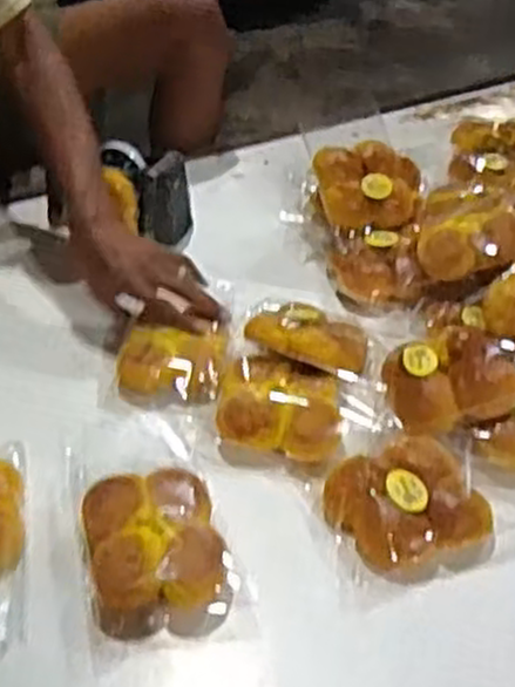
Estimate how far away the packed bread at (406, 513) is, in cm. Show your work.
Edge pixels: (327, 523), (460, 460)
Real size ≈ 12.4 cm
Size in pixels = sqrt((460 - 327)^2 + (523 - 460)^2) = 147 px
Focal length ≈ 890 px
Distance = focal length * real size / size in pixels = 890 * 12.4 / 147 = 75.1 cm
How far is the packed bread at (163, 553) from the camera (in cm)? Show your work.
Edge pixels: (154, 470), (154, 632)
Real size ≈ 13.3 cm
Size in pixels = 632 - 470 = 162 px
Distance = focal length * real size / size in pixels = 890 * 13.3 / 162 = 73.1 cm
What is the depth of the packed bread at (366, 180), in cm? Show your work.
Edge pixels: (316, 185), (421, 185)
Real size ≈ 12.6 cm
Size in pixels = 421 - 316 = 105 px
Distance = focal length * real size / size in pixels = 890 * 12.6 / 105 = 106.8 cm
